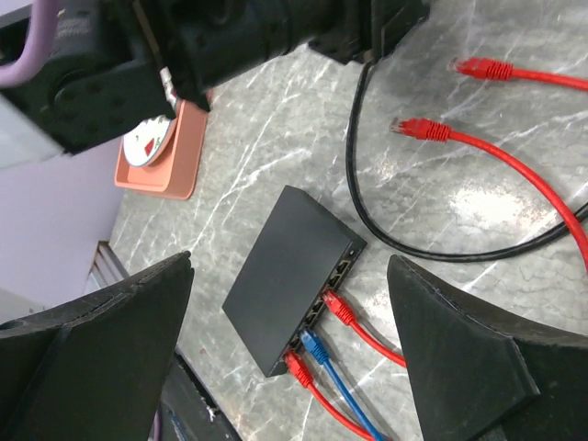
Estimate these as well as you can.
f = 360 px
Input: Which edge of the red plug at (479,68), left or right as the camera sees it, should a person grab to hold it at the end nearest the gripper?
Output: left
Input: Would rotating the camera to the right push the red plug further from the centre of view?
Output: no
